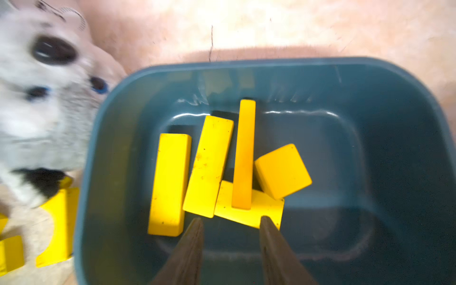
### Was the camera aimed too far left to have the grey-and-white plush dog located at x=59, y=75 centred?
no

### To set a sponge in the same half of the image as the grey-and-white plush dog located at x=59, y=75, should the robot put it in the left or right half?
left

